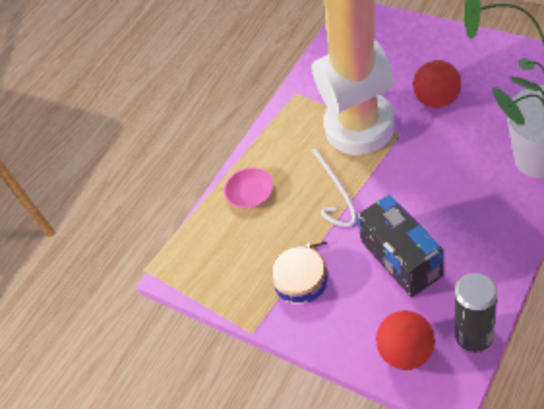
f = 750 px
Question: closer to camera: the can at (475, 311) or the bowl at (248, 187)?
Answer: can

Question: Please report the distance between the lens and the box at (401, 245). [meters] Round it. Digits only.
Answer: 1.1

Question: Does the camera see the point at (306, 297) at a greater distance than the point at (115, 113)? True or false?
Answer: false

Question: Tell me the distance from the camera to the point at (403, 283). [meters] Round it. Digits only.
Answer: 1.1

